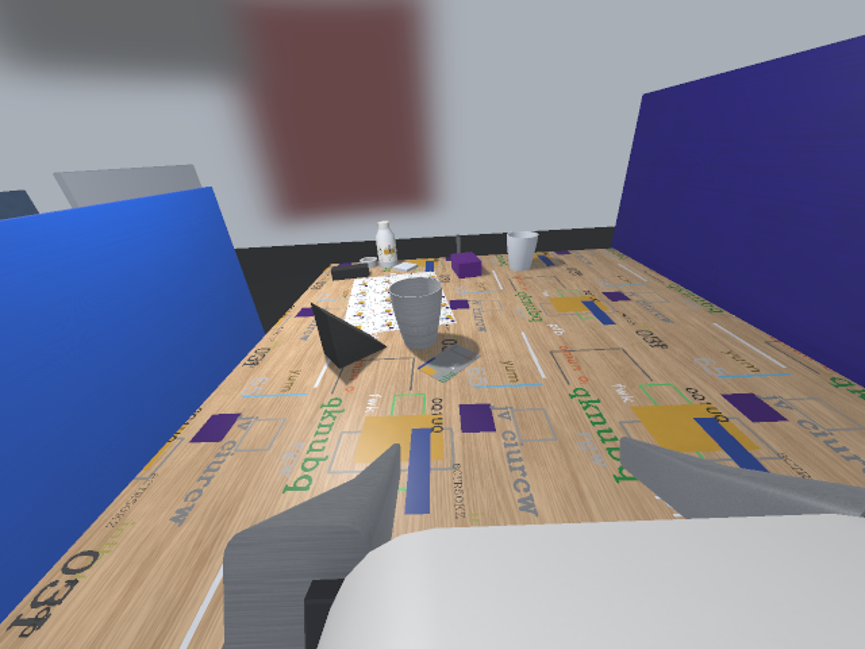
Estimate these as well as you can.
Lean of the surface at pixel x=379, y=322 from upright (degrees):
90
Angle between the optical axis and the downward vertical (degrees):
61
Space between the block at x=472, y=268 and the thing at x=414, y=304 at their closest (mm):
257
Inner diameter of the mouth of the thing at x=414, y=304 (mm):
80
